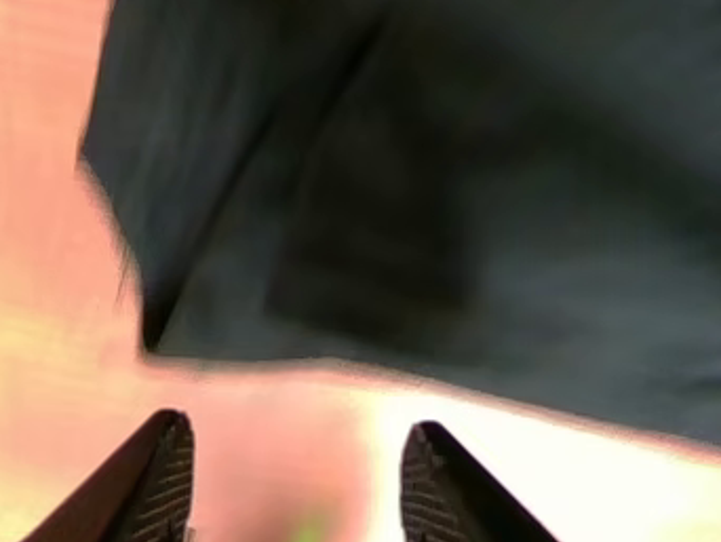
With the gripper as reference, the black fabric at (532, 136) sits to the right.
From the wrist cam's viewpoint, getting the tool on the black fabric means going up.
